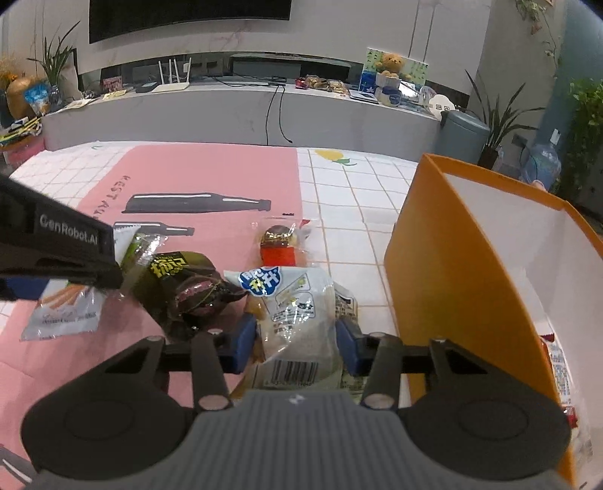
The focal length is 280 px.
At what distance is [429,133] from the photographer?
127.3cm

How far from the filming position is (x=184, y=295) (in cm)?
17.2

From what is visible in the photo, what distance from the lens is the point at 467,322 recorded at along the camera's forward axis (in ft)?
0.40

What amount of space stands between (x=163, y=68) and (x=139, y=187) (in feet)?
4.51

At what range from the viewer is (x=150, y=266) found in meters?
0.20

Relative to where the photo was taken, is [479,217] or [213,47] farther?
[213,47]

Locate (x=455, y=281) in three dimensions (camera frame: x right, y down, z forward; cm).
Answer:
(8.7, 1.5, 13.8)

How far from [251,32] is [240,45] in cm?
9.2

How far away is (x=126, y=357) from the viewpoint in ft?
0.23

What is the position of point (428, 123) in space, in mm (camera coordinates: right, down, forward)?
(670, -668, 1232)

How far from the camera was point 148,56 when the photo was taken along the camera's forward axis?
1156mm

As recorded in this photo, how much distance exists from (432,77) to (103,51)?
77.66 inches

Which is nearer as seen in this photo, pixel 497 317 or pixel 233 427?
pixel 233 427

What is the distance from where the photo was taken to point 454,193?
145 mm

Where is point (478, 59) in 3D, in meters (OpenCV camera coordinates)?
(1.086, -1.166, 1.138)

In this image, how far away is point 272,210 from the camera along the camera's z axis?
295 millimetres

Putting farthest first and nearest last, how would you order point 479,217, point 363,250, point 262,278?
point 363,250 → point 479,217 → point 262,278

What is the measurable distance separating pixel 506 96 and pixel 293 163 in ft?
6.14

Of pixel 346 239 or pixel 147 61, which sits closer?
pixel 346 239

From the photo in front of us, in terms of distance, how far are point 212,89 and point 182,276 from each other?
4.185ft

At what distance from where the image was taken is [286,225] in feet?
0.77

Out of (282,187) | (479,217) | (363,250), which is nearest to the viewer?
(479,217)

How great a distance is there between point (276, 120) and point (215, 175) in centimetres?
105.7
